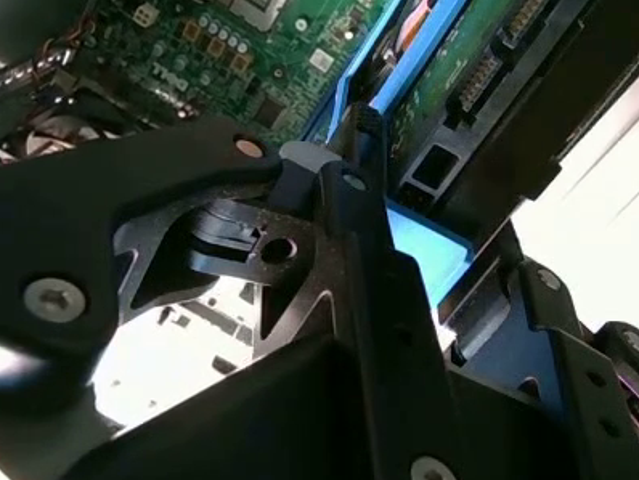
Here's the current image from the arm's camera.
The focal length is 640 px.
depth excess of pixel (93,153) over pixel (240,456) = 2.6cm.
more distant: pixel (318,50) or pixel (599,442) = Pixel (318,50).
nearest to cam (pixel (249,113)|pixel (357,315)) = Pixel (357,315).
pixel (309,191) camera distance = 11.9cm.
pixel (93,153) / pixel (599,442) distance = 8.0cm.
